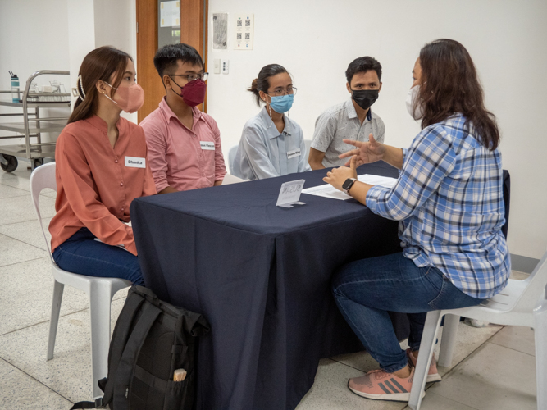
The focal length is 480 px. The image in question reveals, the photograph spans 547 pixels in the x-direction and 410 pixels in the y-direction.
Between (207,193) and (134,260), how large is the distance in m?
0.34

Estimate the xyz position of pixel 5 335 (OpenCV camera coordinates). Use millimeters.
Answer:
(-1151, 562, 2057)

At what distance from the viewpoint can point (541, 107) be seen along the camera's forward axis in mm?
3031

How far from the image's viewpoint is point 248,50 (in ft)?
14.8

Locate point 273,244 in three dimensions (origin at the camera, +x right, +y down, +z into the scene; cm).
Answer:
(0, 10, 122)

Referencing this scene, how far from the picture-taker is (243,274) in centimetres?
129

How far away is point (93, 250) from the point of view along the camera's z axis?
1654 mm

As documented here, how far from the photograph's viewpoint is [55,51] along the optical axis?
20.1ft

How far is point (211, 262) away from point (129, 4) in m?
4.81

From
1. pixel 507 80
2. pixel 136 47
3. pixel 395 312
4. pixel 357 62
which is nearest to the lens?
pixel 395 312

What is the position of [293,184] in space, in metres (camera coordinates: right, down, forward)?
(0.06, -0.07, 1.52)

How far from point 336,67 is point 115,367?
3204mm

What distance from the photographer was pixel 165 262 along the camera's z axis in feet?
4.93

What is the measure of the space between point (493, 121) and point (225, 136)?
368cm

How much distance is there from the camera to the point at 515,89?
10.2 feet

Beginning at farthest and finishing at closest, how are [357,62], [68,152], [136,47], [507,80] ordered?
[136,47] > [507,80] > [357,62] > [68,152]

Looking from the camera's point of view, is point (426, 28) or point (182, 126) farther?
point (426, 28)

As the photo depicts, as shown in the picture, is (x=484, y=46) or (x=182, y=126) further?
(x=484, y=46)

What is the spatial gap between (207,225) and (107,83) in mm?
845

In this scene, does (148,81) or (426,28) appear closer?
(426,28)

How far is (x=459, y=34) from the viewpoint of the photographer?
3324mm

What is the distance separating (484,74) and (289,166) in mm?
1602

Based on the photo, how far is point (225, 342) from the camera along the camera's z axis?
1372mm
